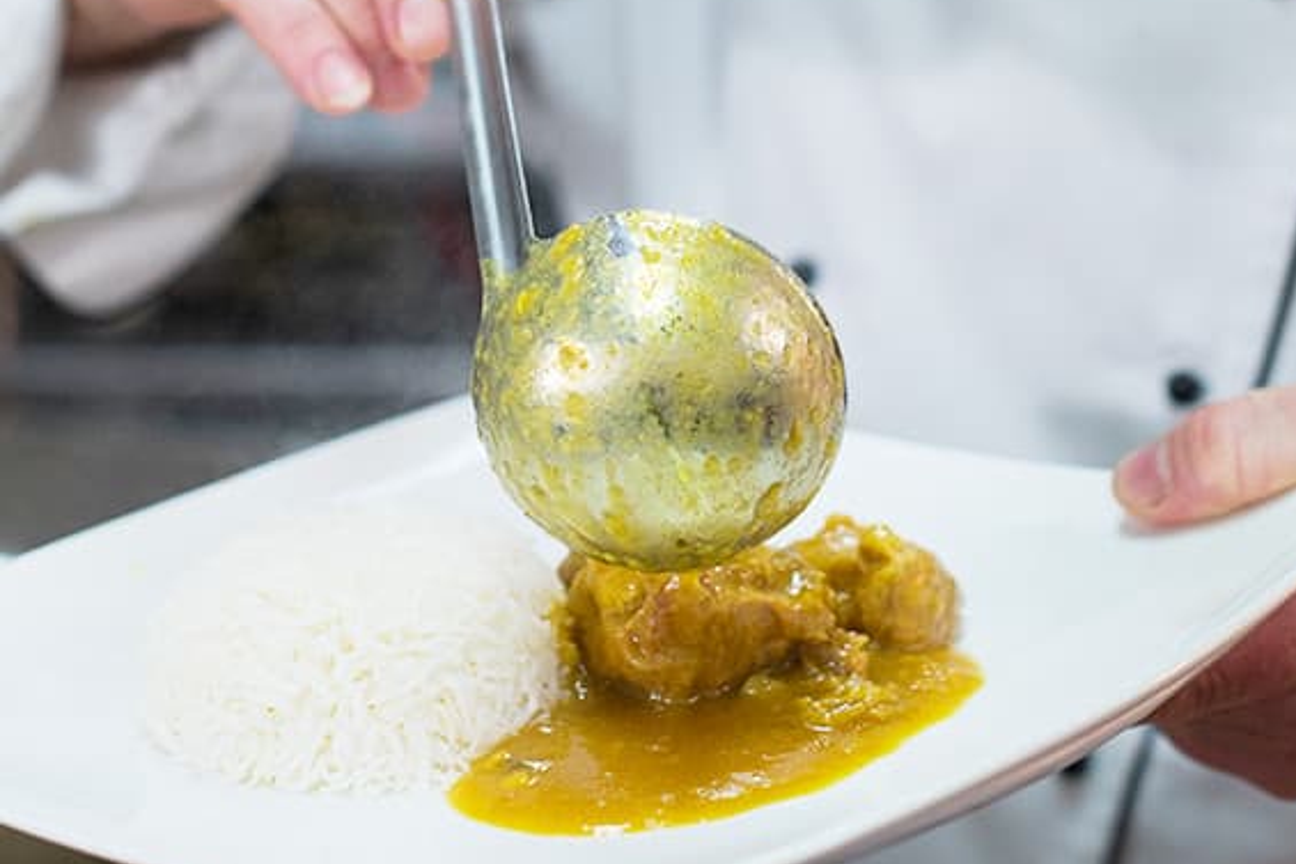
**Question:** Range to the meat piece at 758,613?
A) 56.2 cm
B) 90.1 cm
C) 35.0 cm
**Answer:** A) 56.2 cm

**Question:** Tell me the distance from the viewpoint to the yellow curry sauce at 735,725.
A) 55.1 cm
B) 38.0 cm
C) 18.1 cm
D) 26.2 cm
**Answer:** A) 55.1 cm

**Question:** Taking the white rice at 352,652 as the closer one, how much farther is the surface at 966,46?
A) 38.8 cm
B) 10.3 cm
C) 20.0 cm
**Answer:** C) 20.0 cm

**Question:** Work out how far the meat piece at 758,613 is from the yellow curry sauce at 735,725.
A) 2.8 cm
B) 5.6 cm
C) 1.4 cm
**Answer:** A) 2.8 cm

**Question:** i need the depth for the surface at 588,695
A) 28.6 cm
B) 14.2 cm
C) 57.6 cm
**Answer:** C) 57.6 cm

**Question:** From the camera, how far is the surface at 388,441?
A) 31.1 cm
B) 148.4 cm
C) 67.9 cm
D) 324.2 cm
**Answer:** C) 67.9 cm

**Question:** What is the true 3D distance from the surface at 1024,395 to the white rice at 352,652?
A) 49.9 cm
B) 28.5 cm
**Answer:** B) 28.5 cm

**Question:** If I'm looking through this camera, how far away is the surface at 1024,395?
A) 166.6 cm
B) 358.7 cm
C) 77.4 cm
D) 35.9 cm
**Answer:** C) 77.4 cm

